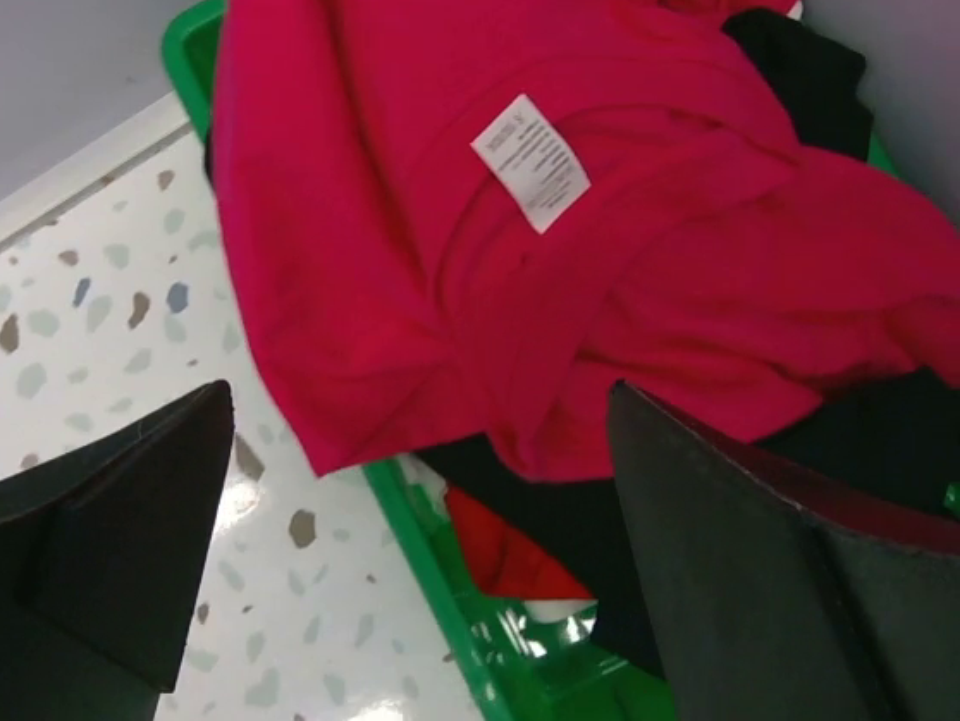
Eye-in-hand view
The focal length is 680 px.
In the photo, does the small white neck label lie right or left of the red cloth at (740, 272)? left
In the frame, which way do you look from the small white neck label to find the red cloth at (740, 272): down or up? down
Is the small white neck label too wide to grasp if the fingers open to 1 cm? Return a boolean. true
